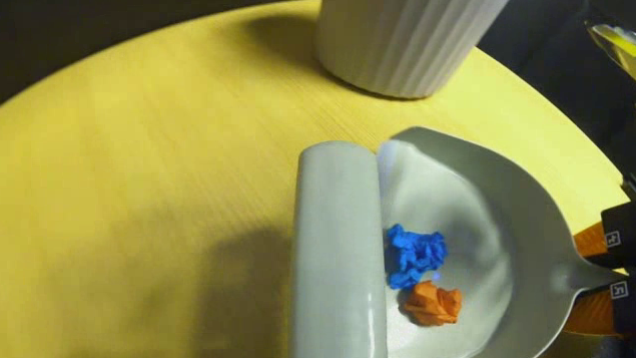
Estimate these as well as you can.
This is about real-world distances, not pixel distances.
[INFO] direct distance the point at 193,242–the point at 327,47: 10.9 in
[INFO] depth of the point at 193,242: 9.3 in
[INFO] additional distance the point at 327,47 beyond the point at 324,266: 9.0 in
